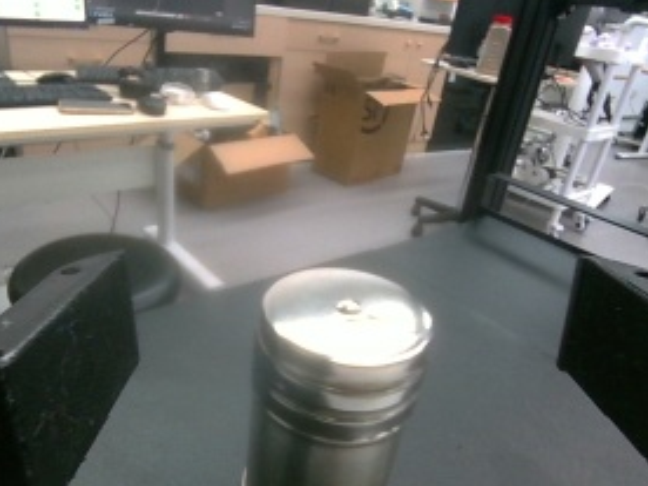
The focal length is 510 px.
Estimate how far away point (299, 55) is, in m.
2.649
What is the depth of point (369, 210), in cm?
253.0
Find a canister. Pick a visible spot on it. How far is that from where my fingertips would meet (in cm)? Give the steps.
Where the fingertips would meet: pixel (340, 295), depth ≈ 11.4 cm
Canister: pixel (334, 407), depth ≈ 10.8 cm
Forward = object depth − fingertip depth = 10.8 − 11.4 = -0.6 cm
Right of the fingertips ≈ -0.2 cm
Down from the fingertips ≈ 2.3 cm
Straight-line distance = √(forward² + right² + down²) = √((-0.6)² + (-0.2)² + 2.3²) = 2.4 cm
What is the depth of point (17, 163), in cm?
144.1
